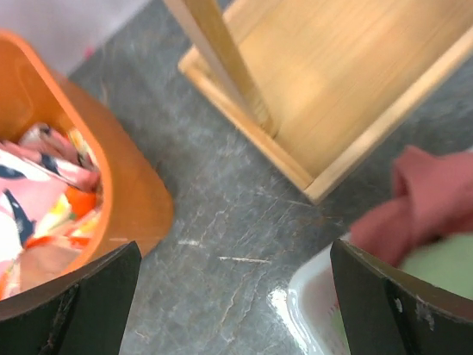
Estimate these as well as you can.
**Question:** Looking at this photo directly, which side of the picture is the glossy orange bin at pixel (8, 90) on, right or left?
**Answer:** Left

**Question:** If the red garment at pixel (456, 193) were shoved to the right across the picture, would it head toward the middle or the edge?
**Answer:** The edge

